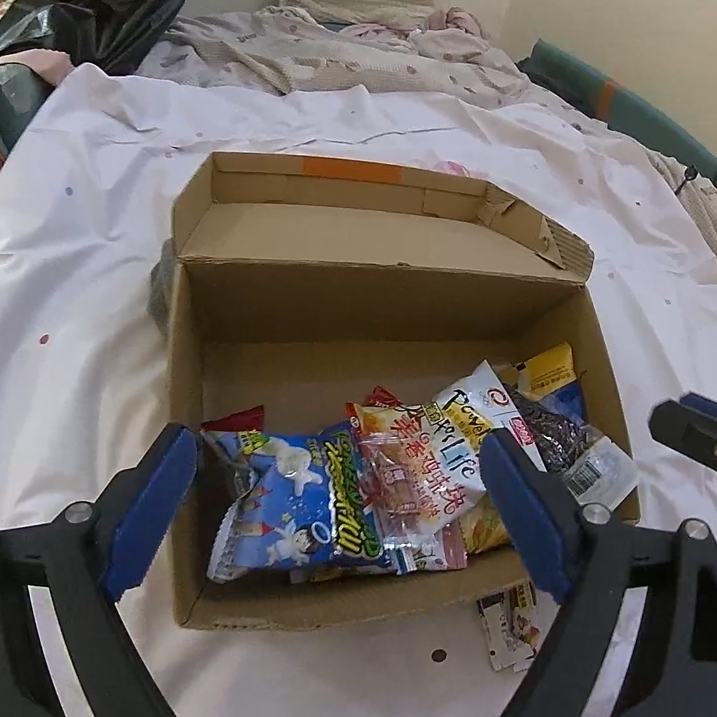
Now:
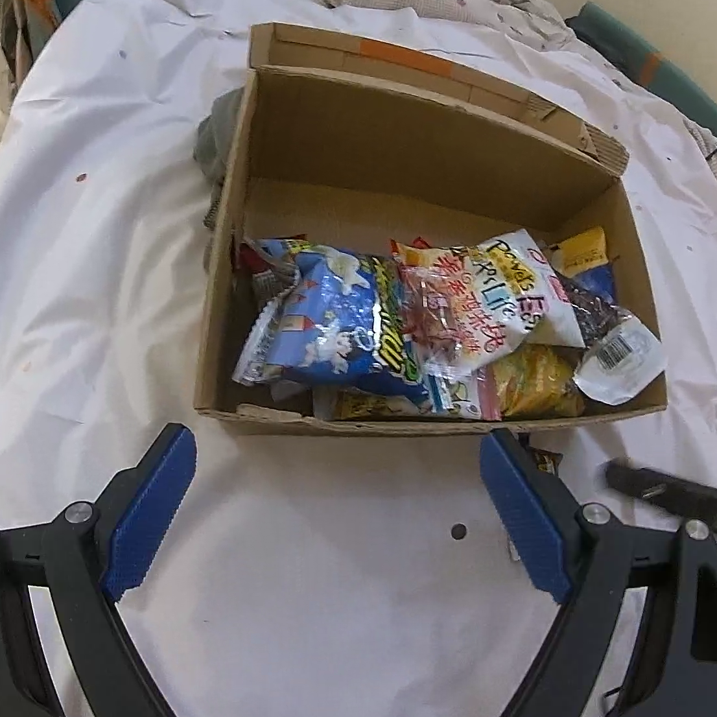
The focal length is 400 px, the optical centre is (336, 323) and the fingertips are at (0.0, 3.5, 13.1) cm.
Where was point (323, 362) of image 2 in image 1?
[285, 559]
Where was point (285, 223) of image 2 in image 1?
[244, 393]
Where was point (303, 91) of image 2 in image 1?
[234, 277]
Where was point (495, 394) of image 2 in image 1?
[461, 542]
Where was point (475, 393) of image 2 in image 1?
[440, 547]
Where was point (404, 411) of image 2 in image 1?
[373, 572]
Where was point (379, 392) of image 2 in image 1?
[345, 565]
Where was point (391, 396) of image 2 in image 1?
[357, 566]
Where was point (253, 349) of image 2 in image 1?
[222, 549]
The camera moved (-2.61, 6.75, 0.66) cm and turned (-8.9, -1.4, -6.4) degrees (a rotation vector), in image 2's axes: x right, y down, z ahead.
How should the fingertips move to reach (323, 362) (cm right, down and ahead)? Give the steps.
Same point in image 1: (285, 559)
Lens distortion: too large to triangulate
Depth by eye ≈ 18.1 cm
Right of the camera = (x - centre x) × depth / focal length = (323 - 336) × 18.1 / 400 = -0.6 cm
Down from the camera = (y - centre y) × depth / focal length = (362 - 323) × 18.1 / 400 = 1.8 cm
From the fingertips = (right, down, depth) - fingertips = (-0.6, 1.8, 18.1) - (0.0, 3.5, 13.1) = (-0.6, -1.7, 5.0) cm
Would closing now pinch that exact spot? no
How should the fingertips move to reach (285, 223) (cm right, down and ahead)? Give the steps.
Same point in image 1: (244, 393)
Lens distortion: small
With the camera's turn undone = (244, 393) rotated by (8.9, 1.4, 6.4) degrees = (252, 320)
Shift in y = 320 - 223 = 97 px
Pixels from centre = 320 - 323 = -3 px
Depth = (focal length × move down - pixels from centre × move ahead) / shift = (400 × 6.75 - (-3) × 0.66) / 97 = (2700 - (-1.98)) / 97 = 2701.98 / 97 = 27.9 cm
Right of the camera ≈ -3.6 cm
Down from the camera ≈ -7.1 cm
From the fingertips = (right, down, depth) - fingertips = (-3.6, -7.1, 27.9) - (0.0, 3.5, 13.1) = (-3.6, -10.6, 14.8) cm
Would closing now pinch that exact spot? no
